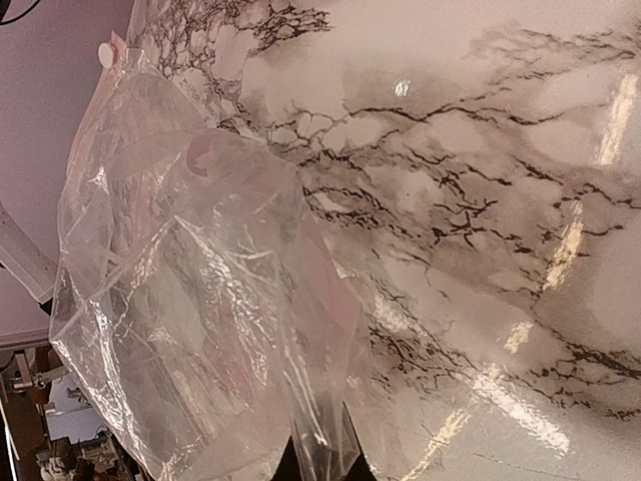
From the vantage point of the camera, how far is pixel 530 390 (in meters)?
0.091

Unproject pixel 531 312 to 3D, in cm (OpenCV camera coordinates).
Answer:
(6.9, 2.3, 9.2)

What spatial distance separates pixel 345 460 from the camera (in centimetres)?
6.3

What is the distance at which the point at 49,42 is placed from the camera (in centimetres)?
44.8

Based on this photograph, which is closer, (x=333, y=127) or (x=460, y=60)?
(x=460, y=60)

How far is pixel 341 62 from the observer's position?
0.460 ft

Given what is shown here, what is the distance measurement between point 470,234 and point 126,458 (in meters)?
3.613

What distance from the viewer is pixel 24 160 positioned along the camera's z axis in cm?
51.3

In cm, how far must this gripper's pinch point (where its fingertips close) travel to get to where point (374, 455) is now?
8.1

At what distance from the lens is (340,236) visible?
0.151 meters

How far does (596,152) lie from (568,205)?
0.018 metres

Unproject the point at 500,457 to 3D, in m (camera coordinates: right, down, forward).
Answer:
(0.070, 0.082, 0.098)

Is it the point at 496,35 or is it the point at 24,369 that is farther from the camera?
the point at 24,369

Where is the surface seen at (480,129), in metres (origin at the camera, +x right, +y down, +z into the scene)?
(0.055, -0.035, 0.099)

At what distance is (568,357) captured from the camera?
82 millimetres

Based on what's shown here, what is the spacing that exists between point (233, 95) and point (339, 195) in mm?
114

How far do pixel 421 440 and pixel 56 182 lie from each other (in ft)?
2.503

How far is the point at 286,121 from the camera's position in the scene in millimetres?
171

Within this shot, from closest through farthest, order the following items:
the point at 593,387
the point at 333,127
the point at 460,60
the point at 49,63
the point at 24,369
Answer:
the point at 593,387 → the point at 460,60 → the point at 333,127 → the point at 49,63 → the point at 24,369

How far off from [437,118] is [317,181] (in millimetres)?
64

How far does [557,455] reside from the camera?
81mm

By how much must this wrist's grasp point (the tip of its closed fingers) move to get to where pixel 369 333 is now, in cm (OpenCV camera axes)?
(2.3, -1.1, 4.9)

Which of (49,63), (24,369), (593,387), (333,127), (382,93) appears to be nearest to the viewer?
(593,387)

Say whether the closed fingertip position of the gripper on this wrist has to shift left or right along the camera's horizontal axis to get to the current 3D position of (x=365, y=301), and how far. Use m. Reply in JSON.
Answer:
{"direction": "right", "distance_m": 0.021}

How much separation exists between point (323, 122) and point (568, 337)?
13.1 cm

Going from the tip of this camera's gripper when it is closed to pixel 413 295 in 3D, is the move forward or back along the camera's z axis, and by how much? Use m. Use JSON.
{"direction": "forward", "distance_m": 0.032}
